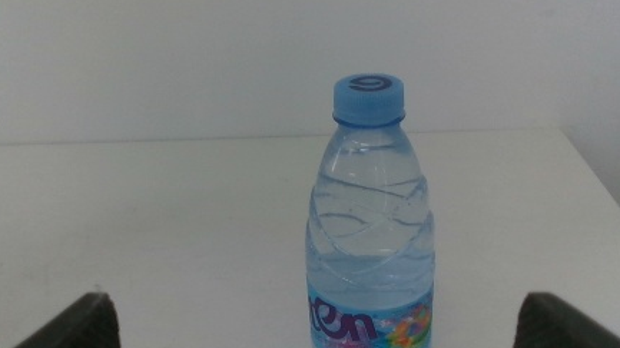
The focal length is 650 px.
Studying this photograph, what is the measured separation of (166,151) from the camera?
2.045 ft

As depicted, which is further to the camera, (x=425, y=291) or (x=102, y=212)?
(x=102, y=212)

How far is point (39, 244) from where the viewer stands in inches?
18.94

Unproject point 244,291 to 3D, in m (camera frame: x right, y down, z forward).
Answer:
(-0.043, 0.077, 0.421)

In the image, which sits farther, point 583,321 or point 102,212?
point 102,212

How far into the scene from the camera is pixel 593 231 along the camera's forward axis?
475 millimetres

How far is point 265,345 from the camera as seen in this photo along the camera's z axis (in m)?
0.375

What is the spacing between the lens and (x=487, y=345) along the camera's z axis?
1.217ft

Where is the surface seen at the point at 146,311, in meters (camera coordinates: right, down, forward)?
(-0.103, 0.087, 0.404)

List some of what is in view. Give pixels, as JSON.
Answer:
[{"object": "upright water bottle", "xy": [368, 248]}]

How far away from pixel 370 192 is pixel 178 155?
0.355 m

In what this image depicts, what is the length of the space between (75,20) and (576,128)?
1.584ft

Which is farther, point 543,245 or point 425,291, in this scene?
point 543,245

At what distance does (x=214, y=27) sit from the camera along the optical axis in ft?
1.938

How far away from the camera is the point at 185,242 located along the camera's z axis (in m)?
0.475

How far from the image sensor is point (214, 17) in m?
0.586

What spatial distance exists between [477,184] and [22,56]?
0.435m

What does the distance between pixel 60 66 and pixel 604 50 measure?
503 millimetres
